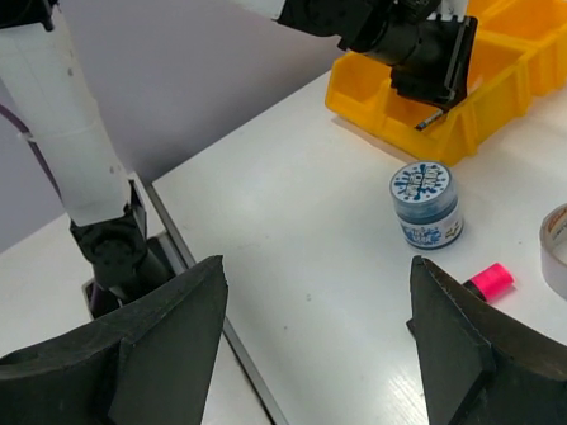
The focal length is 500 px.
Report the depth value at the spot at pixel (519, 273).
17.7 inches
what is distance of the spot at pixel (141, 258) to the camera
21.7 inches
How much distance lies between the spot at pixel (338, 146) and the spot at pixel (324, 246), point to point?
7.3 inches
